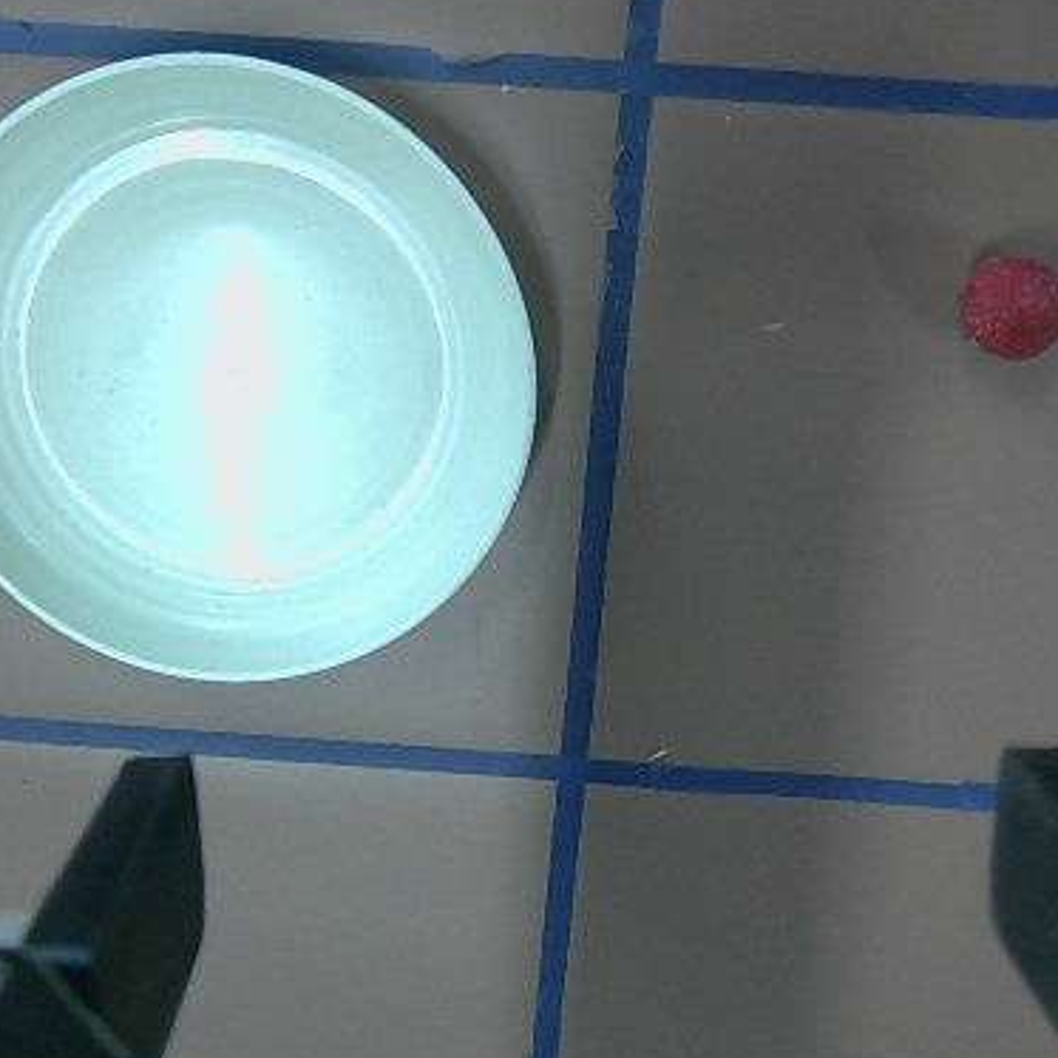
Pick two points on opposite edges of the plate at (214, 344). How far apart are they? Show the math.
Physical size ≈ 19.2 cm
Edge pixels: (0, 582), (429, 152)
Size in pixels = √((429 - 0)² + (582 - 152)²) = 607 px
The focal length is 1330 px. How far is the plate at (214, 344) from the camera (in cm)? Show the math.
Depth = focal length × physical size / size in pixels = 1330 × 19.2 / 607 = 42.1 cm
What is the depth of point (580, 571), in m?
0.444
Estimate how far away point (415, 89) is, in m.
0.401
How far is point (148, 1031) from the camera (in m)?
0.121
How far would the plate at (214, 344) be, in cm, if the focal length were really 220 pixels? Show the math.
Depth = focal length × physical size / size in pixels = 220 × 19.2 / 607 = 7.0 cm
